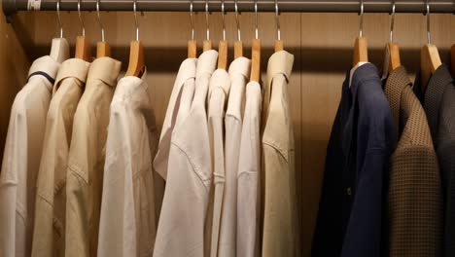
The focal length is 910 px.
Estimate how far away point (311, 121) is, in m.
2.336
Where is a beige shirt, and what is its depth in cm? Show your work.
Pixel: (173, 110)
Edge pixels: (157, 171), (192, 58)
Size in pixels = √((192 − 157)² + (171 − 58)²) = 118 px
Physical size ≈ 25.4 cm
Distance from the camera = focal length × physical size / size in pixels = 910 × 25.4 / 118 = 195.9 cm
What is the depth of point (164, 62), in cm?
233.6
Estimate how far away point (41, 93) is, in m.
1.980
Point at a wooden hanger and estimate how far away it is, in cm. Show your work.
Pixel: (429, 62)
Edge pixels: (424, 88), (431, 44)
Size in pixels = √((431 − 424)² + (88 − 44)²) = 45 px
Physical size ≈ 9.7 cm
Distance from the camera = focal length × physical size / size in pixels = 910 × 9.7 / 45 = 196.2 cm
